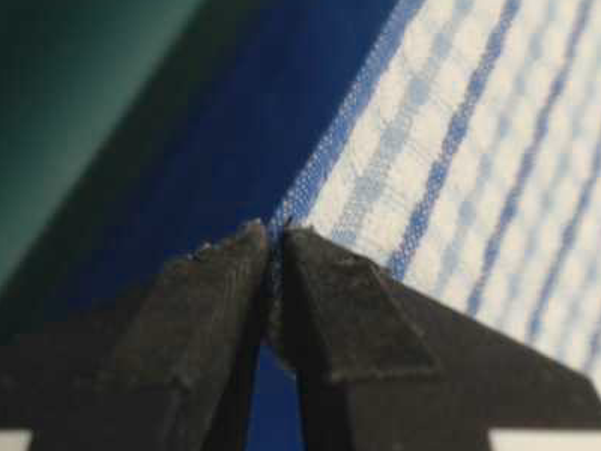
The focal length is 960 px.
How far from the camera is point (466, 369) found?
9.7 cm

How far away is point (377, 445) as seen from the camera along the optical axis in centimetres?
8.2

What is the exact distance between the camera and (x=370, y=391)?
9.1 cm

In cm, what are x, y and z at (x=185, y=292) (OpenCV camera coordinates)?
(-1.5, 0.9, 12.1)

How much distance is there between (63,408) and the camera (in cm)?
8.8

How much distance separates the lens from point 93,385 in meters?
0.091

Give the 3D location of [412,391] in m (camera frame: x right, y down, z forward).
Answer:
(0.011, 0.016, 0.091)

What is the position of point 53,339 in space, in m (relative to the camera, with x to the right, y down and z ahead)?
(-0.027, 0.012, 0.104)

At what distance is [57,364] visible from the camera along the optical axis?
9.5 cm

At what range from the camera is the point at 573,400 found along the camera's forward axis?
90mm

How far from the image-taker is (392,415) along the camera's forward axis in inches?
3.45

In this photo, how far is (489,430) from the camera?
0.278 feet
